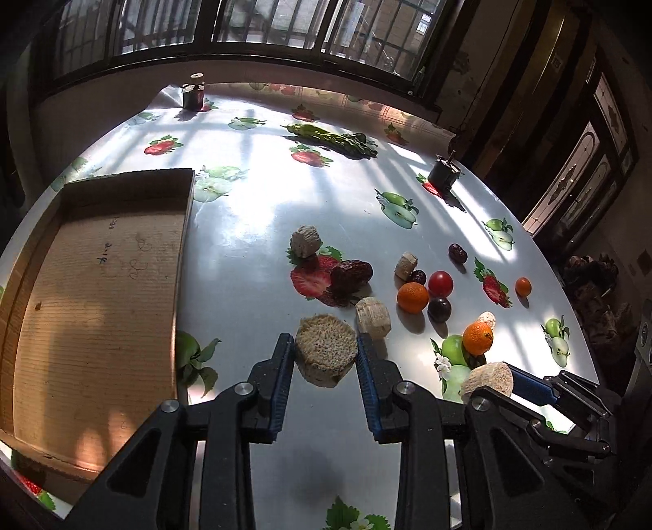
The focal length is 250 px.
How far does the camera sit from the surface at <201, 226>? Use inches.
9.2 inches
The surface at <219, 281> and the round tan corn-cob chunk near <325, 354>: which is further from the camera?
The surface at <219, 281>
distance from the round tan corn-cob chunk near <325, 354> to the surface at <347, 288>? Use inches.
4.8 inches
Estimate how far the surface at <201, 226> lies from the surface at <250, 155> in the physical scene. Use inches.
7.0 inches
